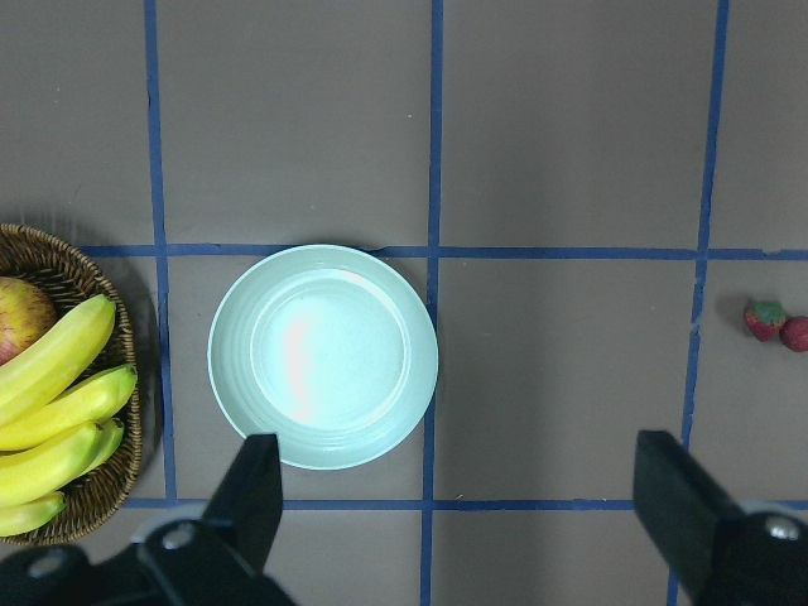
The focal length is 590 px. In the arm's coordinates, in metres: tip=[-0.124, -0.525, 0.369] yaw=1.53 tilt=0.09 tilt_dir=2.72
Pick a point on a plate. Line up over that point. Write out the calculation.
Plate: pixel (323, 344)
Spot straight below the gripper: (422, 295)
Offset right in the image ≈ -0.087 m
Offset up in the image ≈ -0.041 m
Image right, in the arm's axes = (cos(yaw), sin(yaw)) = (cos(1.53), sin(1.53)) = (0.041, 0.999)
Image up, in the arm's axes = (-sin(yaw), cos(yaw)) = (-0.999, 0.041)
Move = offset right × image right + offset up × image up = -0.087 × (0.041, 0.999) + (-0.041) × (-0.999, 0.041) = (0.037, -0.089) m
Target = tip + move = (-0.124, -0.525) + (0.037, -0.089) = (-0.087, -0.614) m
Distance to move = √(0.037² + (-0.089)²) = 0.096 m
Lined up before moving (within 0.02 m)? 0.096 ≥ 0.02, so no
